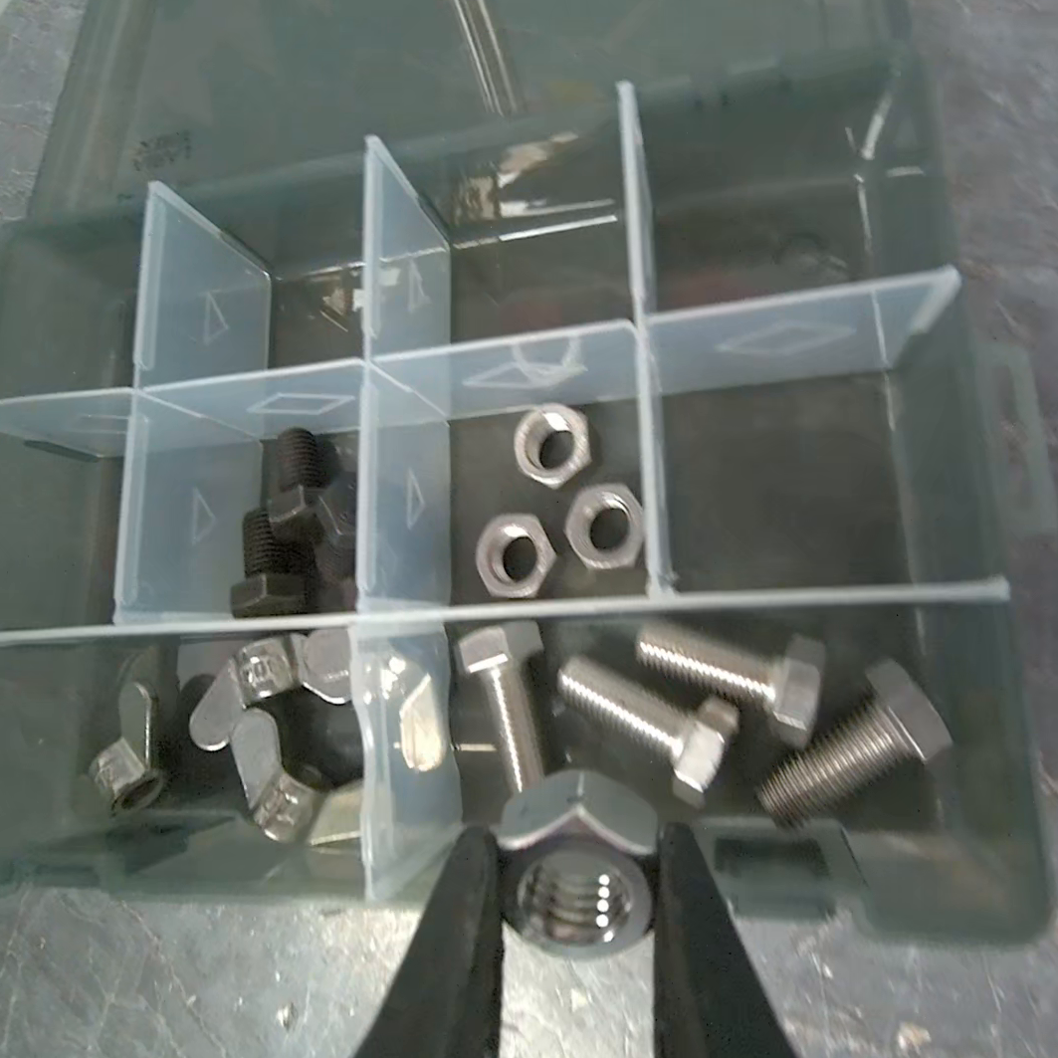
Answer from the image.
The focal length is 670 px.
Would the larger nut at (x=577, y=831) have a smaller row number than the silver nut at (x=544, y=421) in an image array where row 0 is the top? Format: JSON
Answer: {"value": "no"}
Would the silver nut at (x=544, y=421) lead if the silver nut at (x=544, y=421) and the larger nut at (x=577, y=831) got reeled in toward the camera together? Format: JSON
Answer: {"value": "no"}
